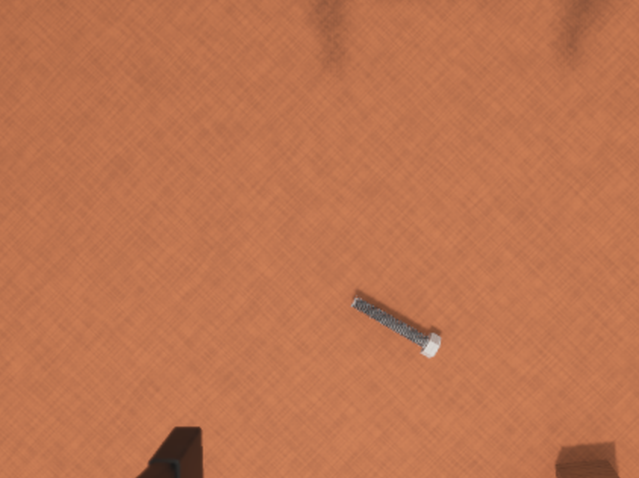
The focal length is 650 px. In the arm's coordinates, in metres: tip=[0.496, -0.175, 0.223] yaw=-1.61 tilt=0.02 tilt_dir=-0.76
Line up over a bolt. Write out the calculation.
Bolt: at (398, 327)
Going straight down, the gripper lands at: (409, 263)
Gap right in the image ≈ -0.008 m
Gap up in the image ≈ -0.036 m
Image right, in the arm's axes = (cos(yaw), sin(yaw)) = (cos(-1.61), sin(-1.61)) = (-0.039, -0.999)
Image up, in the arm's axes = (-sin(yaw), cos(yaw)) = (0.999, -0.039)
Move = gap right × image right + gap up × image up = -0.008 × (-0.039, -0.999) + (-0.036) × (0.999, -0.039) = (-0.036, 0.009) m
Goal = tip + move = (0.496, -0.175) + (-0.036, 0.009) = (0.460, -0.166) m
Length of the move = √((-0.036)² + 0.009²) = 0.037 m
Lined up to begin with (within 0.02 m)? 0.037 ≥ 0.02, so no
